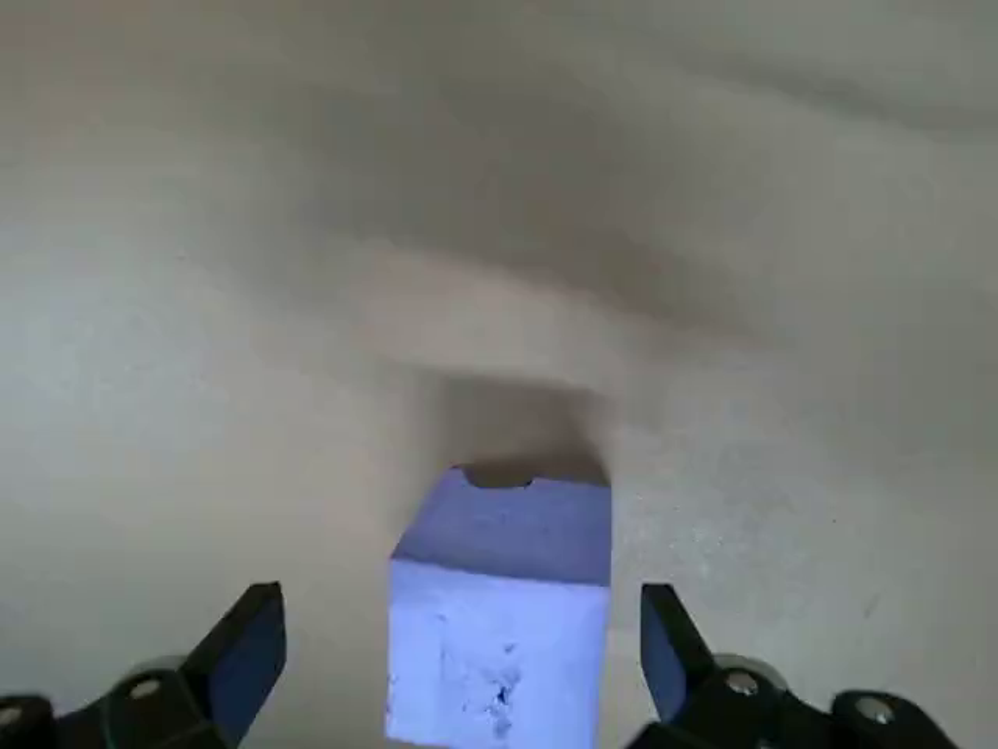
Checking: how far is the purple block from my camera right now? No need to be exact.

Somewhere near 14cm.

